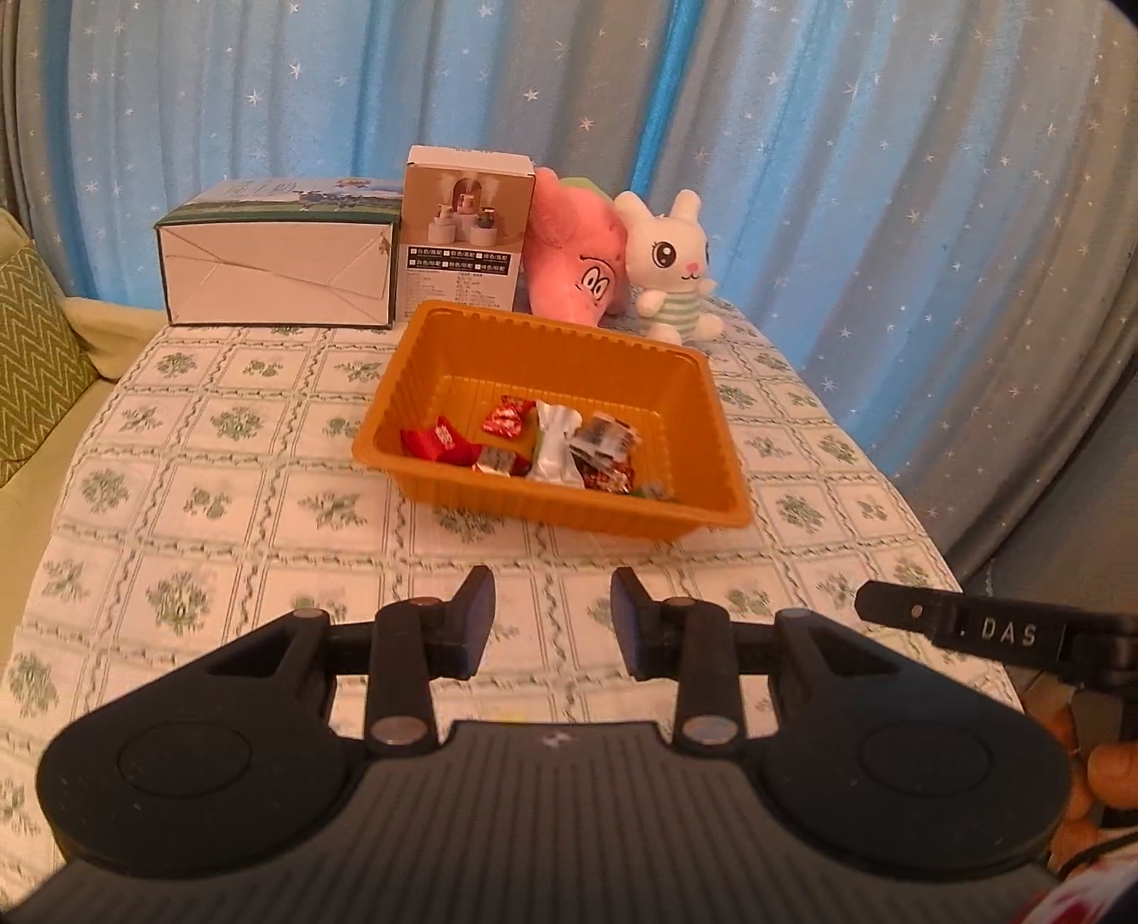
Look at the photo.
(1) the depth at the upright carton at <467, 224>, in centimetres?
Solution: 51.3 cm.
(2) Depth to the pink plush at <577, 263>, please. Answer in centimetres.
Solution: 57.4 cm.
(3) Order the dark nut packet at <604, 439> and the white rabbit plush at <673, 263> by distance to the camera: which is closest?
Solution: The dark nut packet.
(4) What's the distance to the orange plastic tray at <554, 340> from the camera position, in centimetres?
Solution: 48.3 cm.
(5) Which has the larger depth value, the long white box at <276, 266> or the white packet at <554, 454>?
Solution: The long white box.
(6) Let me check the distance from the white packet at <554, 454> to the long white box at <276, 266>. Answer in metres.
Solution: 0.357 m.
